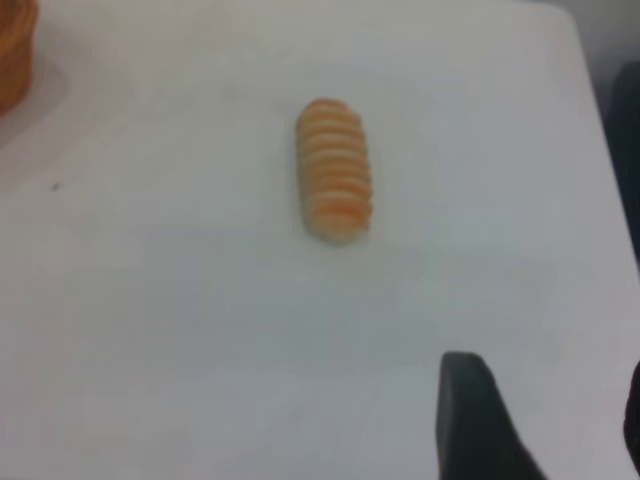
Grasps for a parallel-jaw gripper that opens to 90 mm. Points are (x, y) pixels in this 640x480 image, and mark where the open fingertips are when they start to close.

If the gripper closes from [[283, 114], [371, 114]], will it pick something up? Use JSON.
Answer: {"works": false, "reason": "slips"}

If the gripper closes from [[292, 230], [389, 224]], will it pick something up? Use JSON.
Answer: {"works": false, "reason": "off_balance"}

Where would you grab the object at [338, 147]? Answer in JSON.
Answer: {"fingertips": [[286, 175], [378, 173]]}

